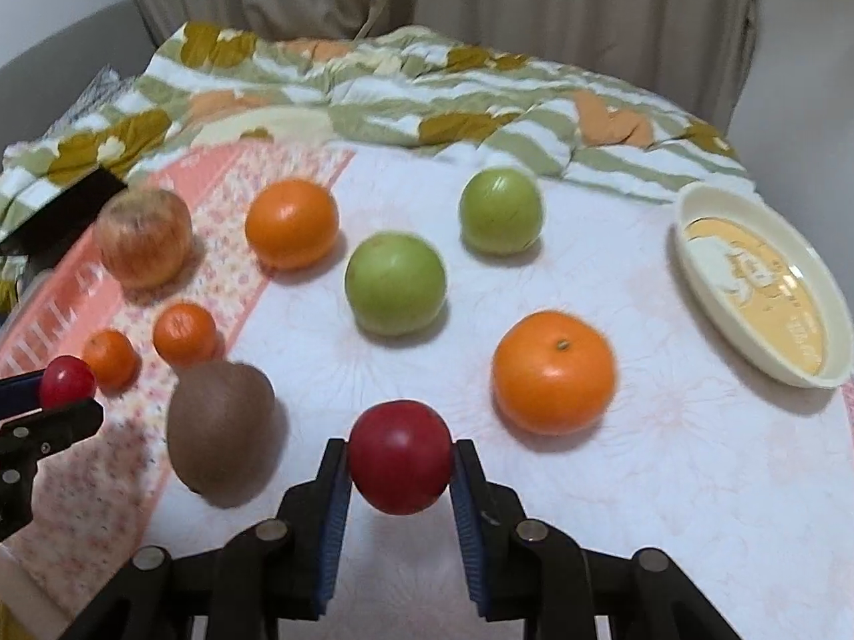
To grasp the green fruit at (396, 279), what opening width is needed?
0.049 meters.

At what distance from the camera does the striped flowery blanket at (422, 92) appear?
0.779 meters.

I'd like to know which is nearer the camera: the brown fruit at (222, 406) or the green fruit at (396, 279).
The brown fruit.

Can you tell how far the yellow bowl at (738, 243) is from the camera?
0.254 meters.

